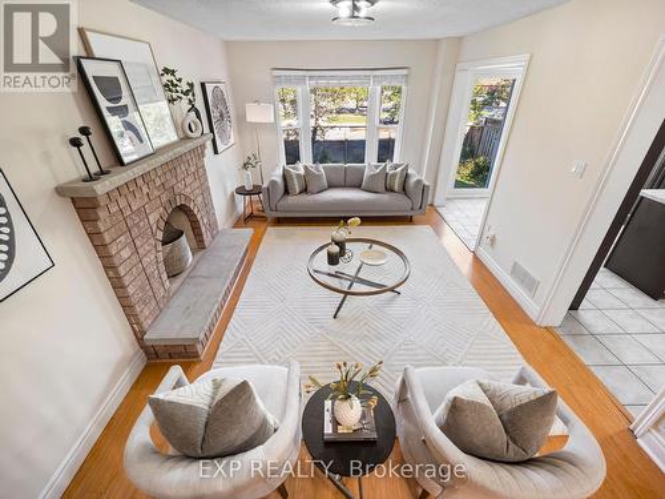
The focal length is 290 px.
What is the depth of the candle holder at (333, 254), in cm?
268.4
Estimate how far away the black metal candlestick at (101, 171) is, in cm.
166.7
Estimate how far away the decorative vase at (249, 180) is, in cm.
440.2
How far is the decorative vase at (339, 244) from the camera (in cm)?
269.7
